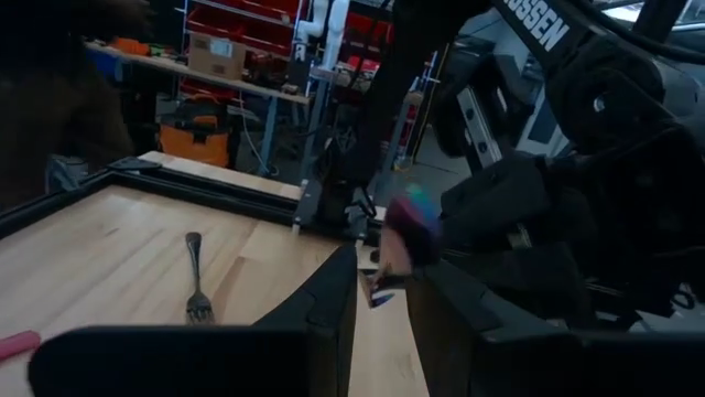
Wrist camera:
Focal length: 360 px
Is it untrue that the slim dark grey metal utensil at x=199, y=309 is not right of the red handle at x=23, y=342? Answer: yes
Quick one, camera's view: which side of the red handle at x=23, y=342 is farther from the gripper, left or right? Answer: left
